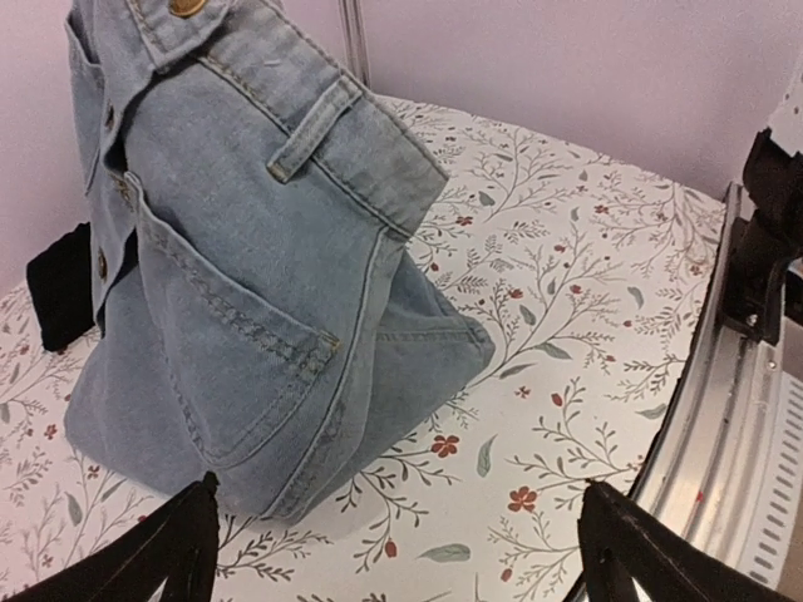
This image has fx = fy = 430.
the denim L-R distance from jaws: 5.0 centimetres to the left
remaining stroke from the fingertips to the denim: 8.4 centimetres
